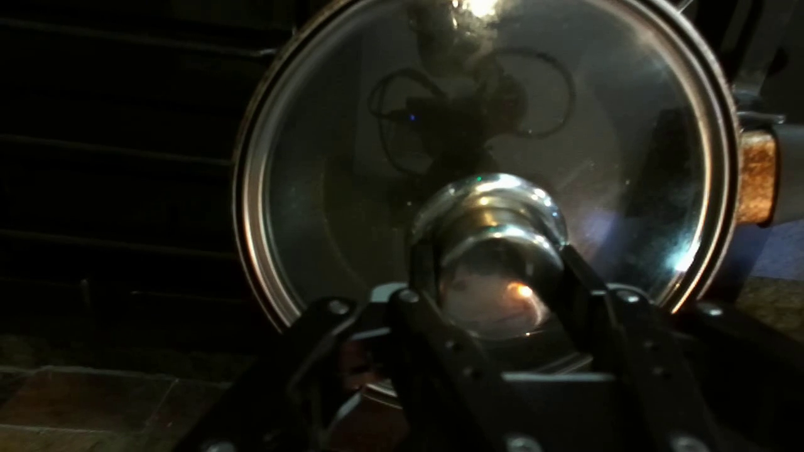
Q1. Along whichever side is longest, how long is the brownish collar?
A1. about 3.7 cm

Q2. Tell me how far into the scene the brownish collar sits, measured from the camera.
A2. about 17.9 cm

